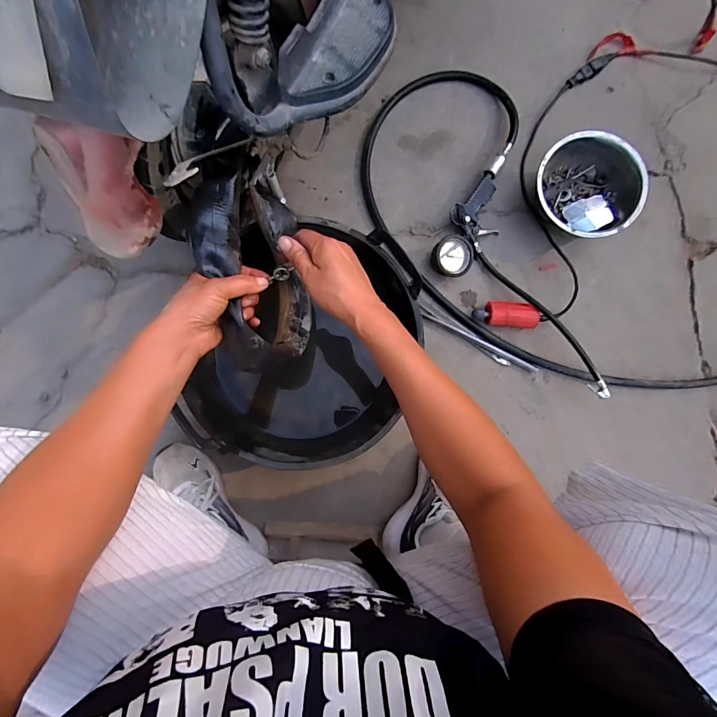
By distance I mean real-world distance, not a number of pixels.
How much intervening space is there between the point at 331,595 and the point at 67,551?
192 millimetres

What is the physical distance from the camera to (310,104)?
442 millimetres

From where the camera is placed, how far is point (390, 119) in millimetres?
761

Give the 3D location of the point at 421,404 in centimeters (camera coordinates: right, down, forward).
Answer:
(6.2, 4.5, 37.9)

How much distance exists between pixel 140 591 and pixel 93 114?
39.8 cm

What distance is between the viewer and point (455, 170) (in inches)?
29.65

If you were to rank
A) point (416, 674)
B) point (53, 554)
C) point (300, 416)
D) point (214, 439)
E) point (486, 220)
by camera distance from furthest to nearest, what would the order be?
point (300, 416) → point (486, 220) → point (214, 439) → point (53, 554) → point (416, 674)

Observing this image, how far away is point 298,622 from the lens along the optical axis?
23.7 centimetres

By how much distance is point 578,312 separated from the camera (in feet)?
2.345

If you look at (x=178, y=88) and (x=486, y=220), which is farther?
(x=486, y=220)

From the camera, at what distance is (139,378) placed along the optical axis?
0.358 meters

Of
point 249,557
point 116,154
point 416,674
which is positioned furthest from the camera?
point 249,557

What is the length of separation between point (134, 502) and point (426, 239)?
24.42 inches

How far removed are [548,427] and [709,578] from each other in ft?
1.546

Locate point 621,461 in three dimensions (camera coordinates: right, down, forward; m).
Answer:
(0.478, 0.187, 0.704)

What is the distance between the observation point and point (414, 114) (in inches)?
30.05

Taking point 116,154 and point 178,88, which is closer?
point 178,88

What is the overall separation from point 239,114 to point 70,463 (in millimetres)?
353

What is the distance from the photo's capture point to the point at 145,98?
1.085 ft

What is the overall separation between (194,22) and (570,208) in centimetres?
64.4

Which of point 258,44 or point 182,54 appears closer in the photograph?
point 182,54

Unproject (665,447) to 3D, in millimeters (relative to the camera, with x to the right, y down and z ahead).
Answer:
(560, 162, 706)

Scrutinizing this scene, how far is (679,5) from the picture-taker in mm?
735
